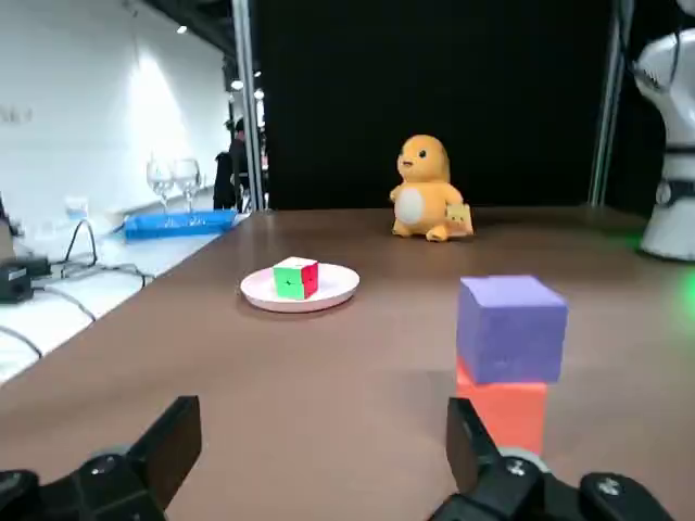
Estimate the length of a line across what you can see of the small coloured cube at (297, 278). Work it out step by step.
Physical size ≈ 6.4 cm
Edge pixels: (274, 278), (317, 278)
Size in pixels = 317 - 274 = 43 px
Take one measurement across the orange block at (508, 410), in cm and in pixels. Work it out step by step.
Physical size ≈ 6.3 cm
Edge pixels: (457, 395), (543, 421)
Size in pixels = sqrt((543 - 457)^2 + (421 - 395)^2) = 90 px
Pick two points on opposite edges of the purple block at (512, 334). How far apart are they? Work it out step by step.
Physical size ≈ 8.1 cm
Edge pixels: (512, 276), (512, 381)
Size in pixels = 381 - 276 = 105 px
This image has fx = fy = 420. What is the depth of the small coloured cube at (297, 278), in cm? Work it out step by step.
Depth = focal length * physical size / size in pixels = 420 * 6.4 / 43 = 62.5 cm
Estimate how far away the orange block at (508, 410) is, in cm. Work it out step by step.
Depth = focal length * physical size / size in pixels = 420 * 6.3 / 90 = 29.4 cm
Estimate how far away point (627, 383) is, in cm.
40.4
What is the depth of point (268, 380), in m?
0.429
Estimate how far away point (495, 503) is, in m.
0.079
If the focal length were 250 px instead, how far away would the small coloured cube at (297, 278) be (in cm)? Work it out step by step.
Depth = focal length * physical size / size in pixels = 250 * 6.4 / 43 = 37.2 cm
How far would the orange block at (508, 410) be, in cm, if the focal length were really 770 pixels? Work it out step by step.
Depth = focal length * physical size / size in pixels = 770 * 6.3 / 90 = 53.9 cm
